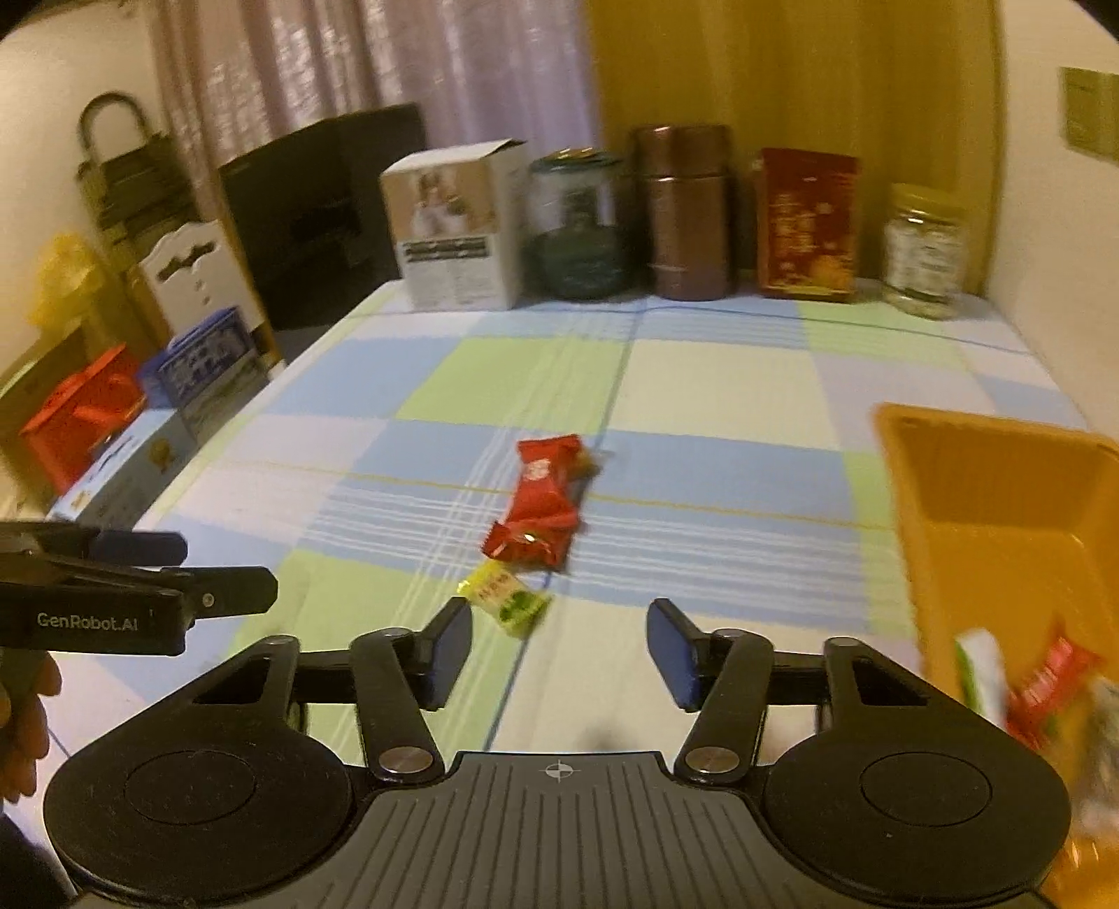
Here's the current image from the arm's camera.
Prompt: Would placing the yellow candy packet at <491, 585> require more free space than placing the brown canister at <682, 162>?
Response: no

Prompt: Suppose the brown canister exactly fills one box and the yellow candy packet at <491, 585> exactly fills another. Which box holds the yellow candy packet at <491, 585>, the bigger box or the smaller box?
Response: the smaller box

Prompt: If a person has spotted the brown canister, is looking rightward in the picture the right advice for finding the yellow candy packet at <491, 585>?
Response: no

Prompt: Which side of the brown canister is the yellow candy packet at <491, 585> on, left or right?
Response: left

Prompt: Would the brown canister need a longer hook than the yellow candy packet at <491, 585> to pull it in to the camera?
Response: yes

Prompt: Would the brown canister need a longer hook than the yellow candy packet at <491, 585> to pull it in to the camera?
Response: yes

